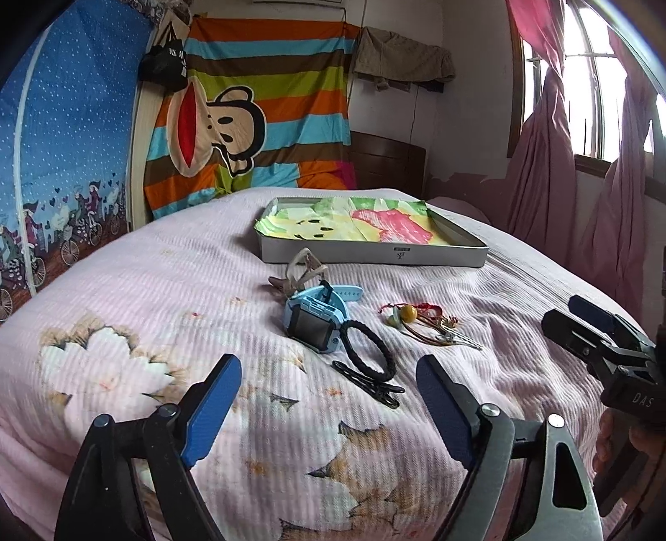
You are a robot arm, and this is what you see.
What depth does the camera see pixel <207, 450> at? In this image, the depth of pixel <207, 450> is roughly 0.064 m.
Where along the depth axis is pixel <353, 101>, counting from the camera? Measured from the camera, pixel <353, 101> is 1.613 m away.
Depth comparison between pixel <314, 420> and the blue watch: which is farther? Of pixel <314, 420> and the blue watch, the more distant from the viewpoint is the blue watch.
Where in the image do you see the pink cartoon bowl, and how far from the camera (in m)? I don't see a pink cartoon bowl.
Locate the black hair clip and estimate the distance from the camera (m). <369, 381>, 0.163 m
If I'm looking through this camera, how far away is the beige clip? The beige clip appears at a camera distance of 0.269 m.
